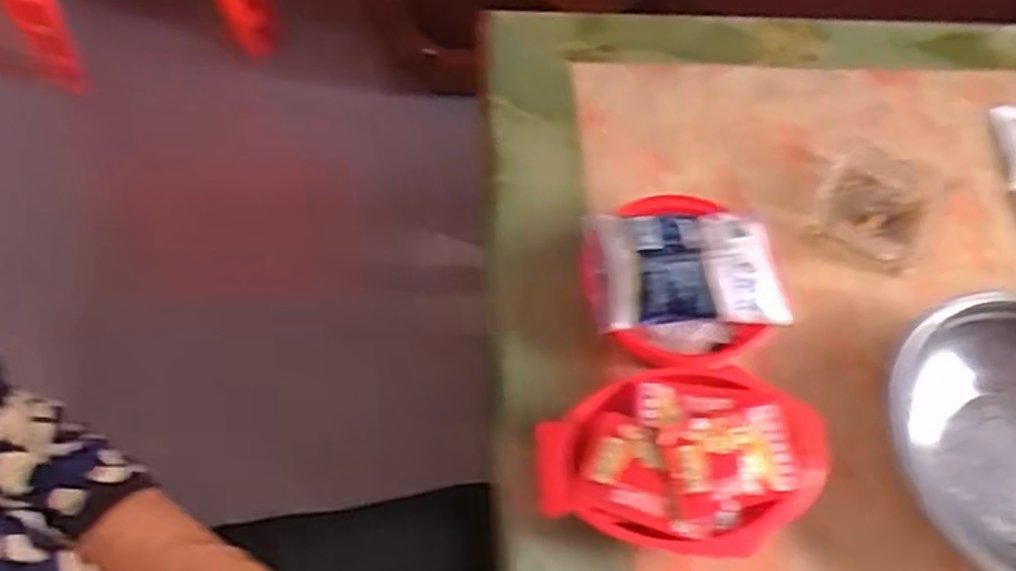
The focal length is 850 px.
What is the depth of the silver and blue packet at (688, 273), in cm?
72.6
